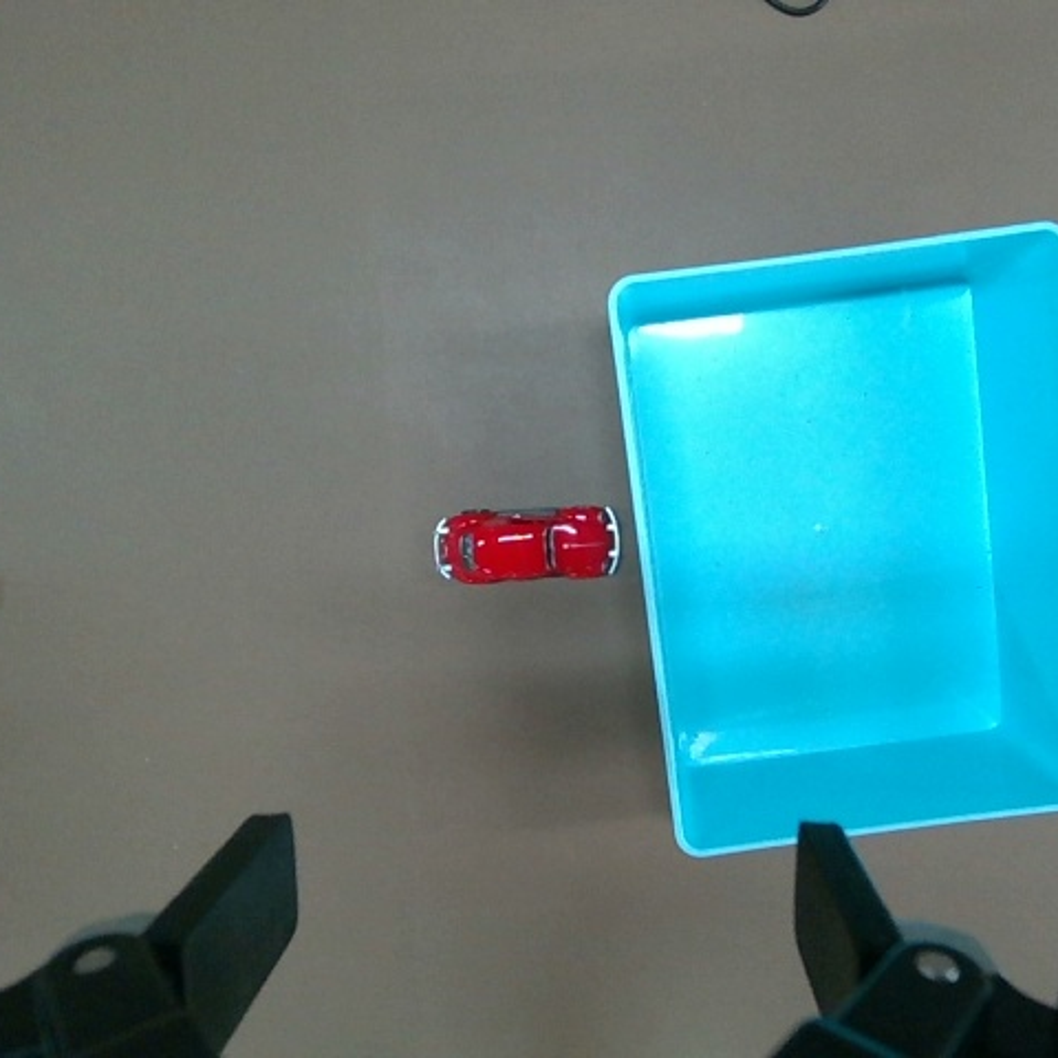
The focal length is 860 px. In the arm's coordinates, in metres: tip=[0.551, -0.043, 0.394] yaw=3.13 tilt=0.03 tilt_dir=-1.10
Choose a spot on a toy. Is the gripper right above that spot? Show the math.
Toy: pixel (552, 541)
Spot straight below the gripper: (593, 573)
Offset right in the picture: about -0.024 m
Offset up in the picture: about 0.022 m
Picture right, in the arm's axes = (cos(yaw), sin(yaw)) = (cos(3.13), sin(3.13)) = (-1.000, 0.012)
Picture up, in the arm's axes = (-sin(yaw), cos(yaw)) = (-0.012, -1.000)
Move = offset right * picture right + offset up * picture up = -0.024 * (-1.000, 0.012) + 0.022 * (-0.012, -1.000) = (0.024, -0.022) m
Goal = tip + move = (0.551, -0.043) + (0.024, -0.022) = (0.575, -0.065) m
Length of the move = sqrt(0.024^2 + (-0.022)^2) = 0.033 m
Lined up (within 0.02 m)? 0.033 >= 0.02, so no
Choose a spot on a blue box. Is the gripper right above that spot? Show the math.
Blue box: pixel (856, 430)
Spot straight below the gripper: (593, 573)
Offset right in the picture: about 0.170 m
Offset up in the picture: about 0.086 m
Picture right, in the arm's axes = (cos(yaw), sin(yaw)) = (cos(3.13), sin(3.13)) = (-1.000, 0.012)
Picture up, in the arm's axes = (-sin(yaw), cos(yaw)) = (-0.012, -1.000)
Move = offset right * picture right + offset up * picture up = 0.170 * (-1.000, 0.012) + 0.086 * (-0.012, -1.000) = (-0.171, -0.084) m
Goal = tip + move = (0.551, -0.043) + (-0.171, -0.084) = (0.380, -0.127) m
Length of the move = sqrt((-0.171)^2 + (-0.084)^2) = 0.191 m
Lined up (within 0.02 m)? 0.191 >= 0.02, so no
